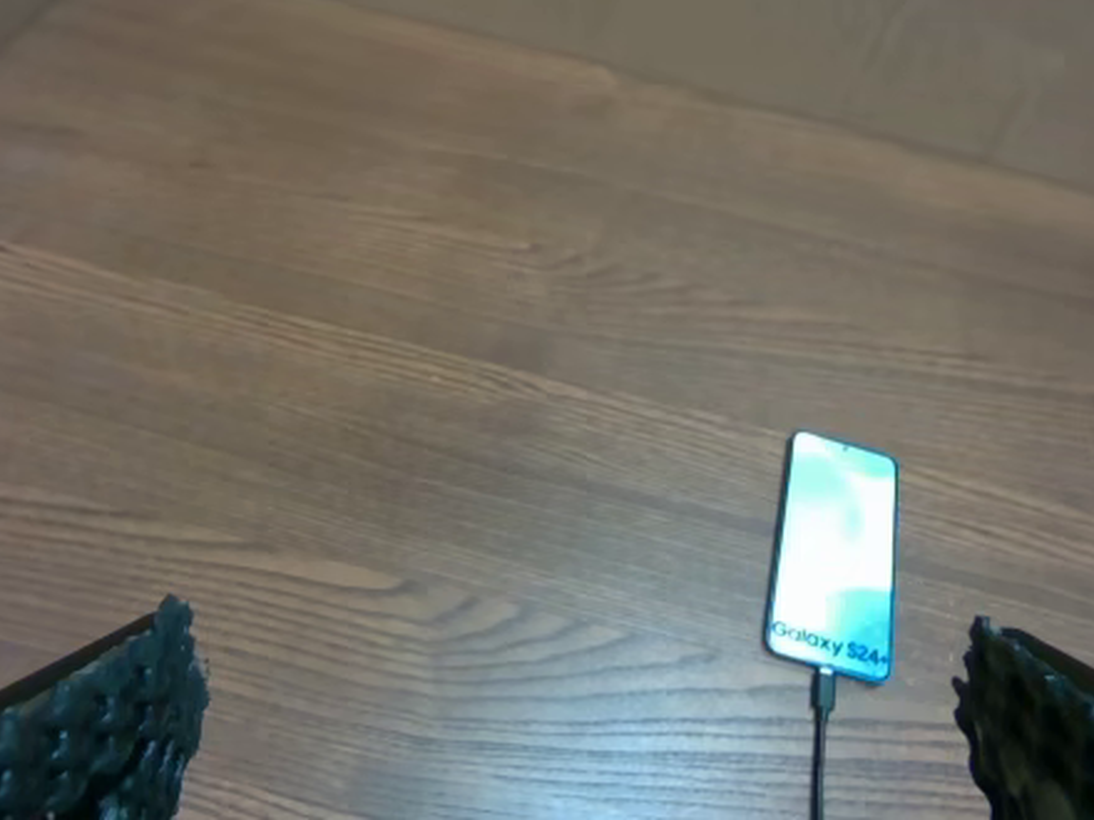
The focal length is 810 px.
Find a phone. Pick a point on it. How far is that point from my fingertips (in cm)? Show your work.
Where the fingertips would meet: at (581, 660), depth ~ 9.5 cm
Phone: at (831, 587), depth ~ 49.6 cm
Forward = object depth - fingertip depth = 49.6 - 9.5 = 40.1 cm
Right of the fingertips ~ 15.0 cm
Down from the fingertips ~ 9.7 cm
Straight-line distance = sqrt(forward**2 + right**2 + down**2) = sqrt(40.1**2 + 15.0**2 + 9.7**2) = 43.9 cm
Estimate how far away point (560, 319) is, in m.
0.59
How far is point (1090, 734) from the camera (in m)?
0.07
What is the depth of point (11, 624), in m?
0.42
